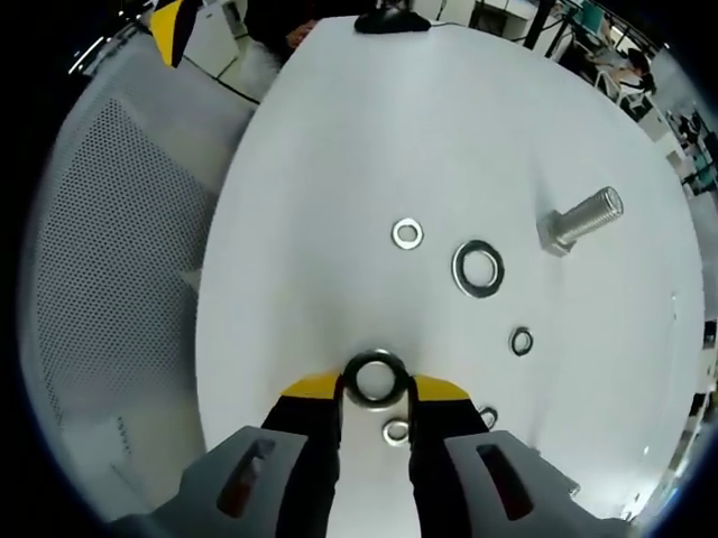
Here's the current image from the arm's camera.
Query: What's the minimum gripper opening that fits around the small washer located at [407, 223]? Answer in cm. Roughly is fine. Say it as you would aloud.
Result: Two centimetres
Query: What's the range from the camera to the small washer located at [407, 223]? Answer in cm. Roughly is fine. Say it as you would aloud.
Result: Thirteen centimetres
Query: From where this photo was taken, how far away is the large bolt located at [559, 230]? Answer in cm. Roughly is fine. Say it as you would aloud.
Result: Eleven centimetres
